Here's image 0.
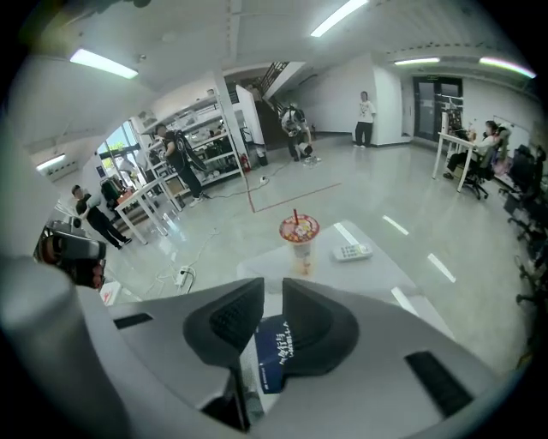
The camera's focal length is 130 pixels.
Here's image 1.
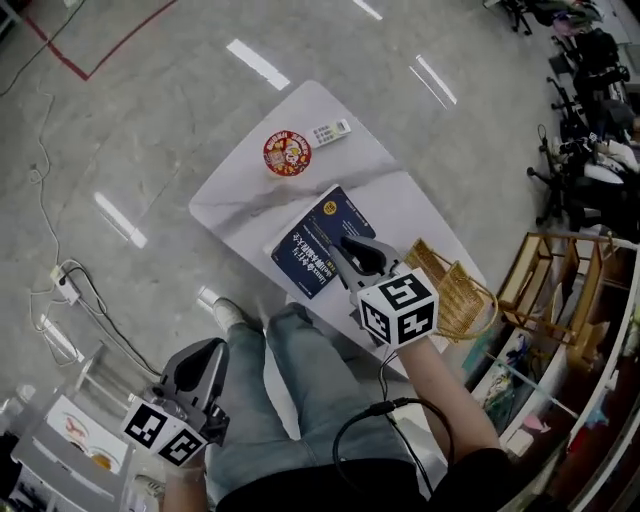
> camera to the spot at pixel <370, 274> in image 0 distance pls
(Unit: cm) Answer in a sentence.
It's roughly 31 cm from the lens.
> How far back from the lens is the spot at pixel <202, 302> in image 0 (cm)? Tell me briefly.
6 cm.
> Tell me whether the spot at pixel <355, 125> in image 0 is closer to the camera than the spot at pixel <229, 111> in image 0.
No
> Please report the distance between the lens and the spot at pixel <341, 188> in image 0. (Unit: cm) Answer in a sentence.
I'd say 152 cm.
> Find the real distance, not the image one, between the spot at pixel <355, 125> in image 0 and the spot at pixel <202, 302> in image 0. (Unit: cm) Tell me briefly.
About 475 cm, straight-line.
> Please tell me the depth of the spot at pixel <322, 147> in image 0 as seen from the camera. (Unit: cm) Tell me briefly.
Looks like 332 cm.
